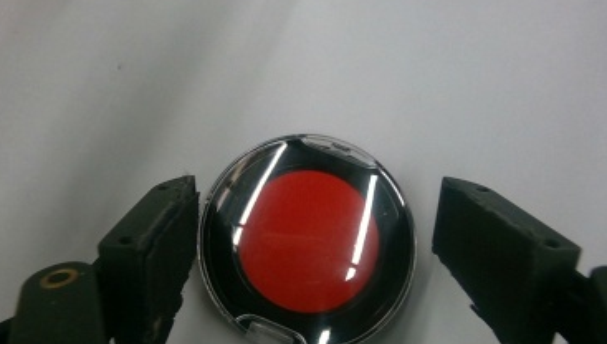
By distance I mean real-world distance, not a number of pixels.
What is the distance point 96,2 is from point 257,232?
0.369 ft

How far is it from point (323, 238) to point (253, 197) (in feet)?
0.069

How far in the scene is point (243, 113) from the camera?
0.124m

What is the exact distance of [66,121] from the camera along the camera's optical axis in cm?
11.9

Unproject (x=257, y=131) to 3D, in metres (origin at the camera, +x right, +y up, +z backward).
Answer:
(-0.016, 0.014, -0.123)

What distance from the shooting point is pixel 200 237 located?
0.301 feet

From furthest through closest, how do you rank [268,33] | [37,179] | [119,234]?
[268,33]
[37,179]
[119,234]

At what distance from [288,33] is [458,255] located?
0.316 ft

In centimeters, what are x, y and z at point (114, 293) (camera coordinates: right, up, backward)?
(-3.3, -2.1, -6.1)

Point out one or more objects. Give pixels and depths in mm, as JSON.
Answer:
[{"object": "red disc", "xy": [308, 243], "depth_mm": 91}]

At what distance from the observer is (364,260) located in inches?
3.59

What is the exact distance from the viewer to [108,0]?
134 millimetres

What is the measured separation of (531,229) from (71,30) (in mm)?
156

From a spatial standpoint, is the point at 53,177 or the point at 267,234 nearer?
the point at 267,234

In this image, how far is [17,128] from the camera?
0.117m

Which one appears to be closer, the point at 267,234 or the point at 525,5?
the point at 267,234

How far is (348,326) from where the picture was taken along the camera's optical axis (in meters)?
0.087

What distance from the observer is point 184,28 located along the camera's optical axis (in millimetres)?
133
